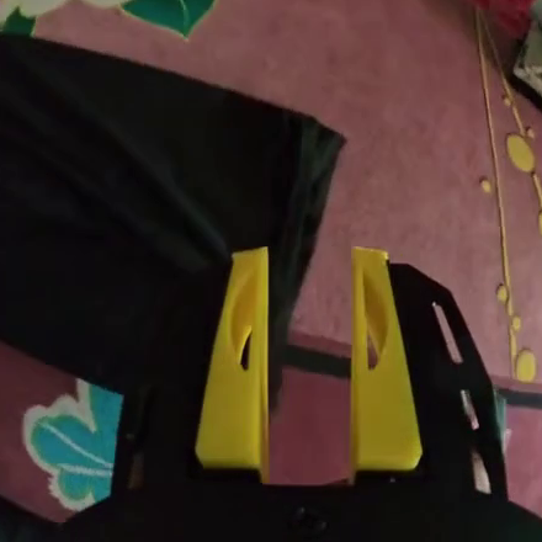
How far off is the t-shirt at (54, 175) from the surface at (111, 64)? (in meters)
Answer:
Around 0.12 m.
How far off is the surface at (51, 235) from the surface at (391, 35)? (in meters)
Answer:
Around 0.42 m.
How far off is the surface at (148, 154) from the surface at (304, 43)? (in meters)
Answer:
Around 0.20 m.
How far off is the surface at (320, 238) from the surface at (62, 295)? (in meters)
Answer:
Around 0.21 m.
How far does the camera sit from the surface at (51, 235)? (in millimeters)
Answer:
Maybe 245 mm.
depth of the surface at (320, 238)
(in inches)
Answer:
Close to 11 in.
